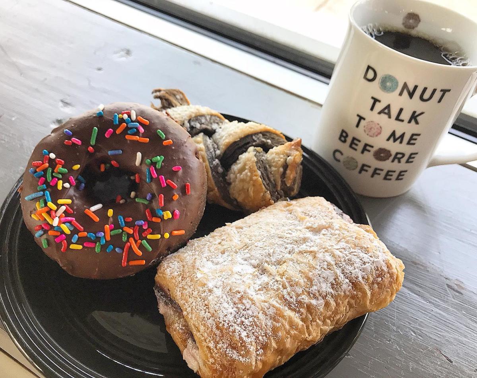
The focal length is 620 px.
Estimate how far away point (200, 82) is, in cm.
48.8
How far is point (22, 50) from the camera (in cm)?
49.0
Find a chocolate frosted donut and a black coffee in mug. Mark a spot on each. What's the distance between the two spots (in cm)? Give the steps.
Chocolate frosted donut: pixel (113, 191), depth ≈ 34.6 cm
Black coffee in mug: pixel (417, 45), depth ≈ 36.0 cm
Difference across the image ≈ 19.4 cm
Depth difference = 36.0 - 34.6 = 1.4 cm
Total distance = sqrt(difference across the image^2 + depth difference^2) = sqrt(19.4^2 + 1.4^2) = 19.5 cm
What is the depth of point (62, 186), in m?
0.33
